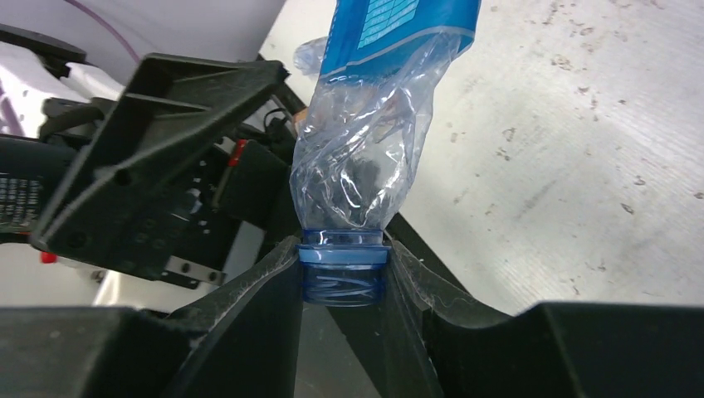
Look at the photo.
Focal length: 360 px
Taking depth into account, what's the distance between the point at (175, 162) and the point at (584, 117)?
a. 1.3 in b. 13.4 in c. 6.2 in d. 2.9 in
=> b.
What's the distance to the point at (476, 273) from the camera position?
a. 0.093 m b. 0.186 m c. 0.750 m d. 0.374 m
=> d.
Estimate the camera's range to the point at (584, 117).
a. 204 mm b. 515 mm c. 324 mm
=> c.
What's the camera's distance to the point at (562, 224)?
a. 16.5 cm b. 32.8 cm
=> b.
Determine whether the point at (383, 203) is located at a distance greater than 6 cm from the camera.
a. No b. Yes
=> b.
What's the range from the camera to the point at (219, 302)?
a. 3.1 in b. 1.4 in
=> a.
